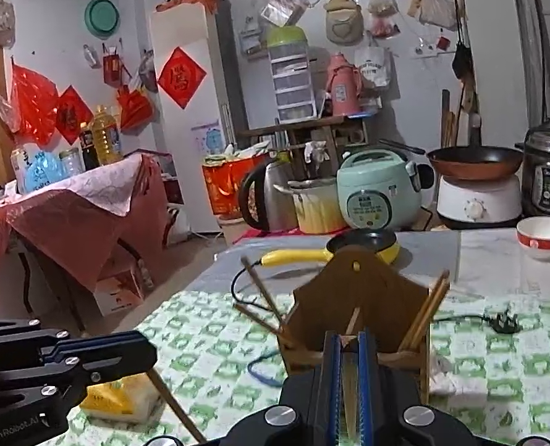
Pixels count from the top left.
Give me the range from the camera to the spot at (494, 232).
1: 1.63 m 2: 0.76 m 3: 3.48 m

2

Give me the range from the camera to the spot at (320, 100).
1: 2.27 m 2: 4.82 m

1

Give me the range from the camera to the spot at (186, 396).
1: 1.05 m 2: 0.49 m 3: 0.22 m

2

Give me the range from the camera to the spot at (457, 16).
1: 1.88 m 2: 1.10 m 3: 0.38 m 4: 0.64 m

1

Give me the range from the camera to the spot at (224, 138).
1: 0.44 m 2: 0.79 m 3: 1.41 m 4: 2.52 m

4

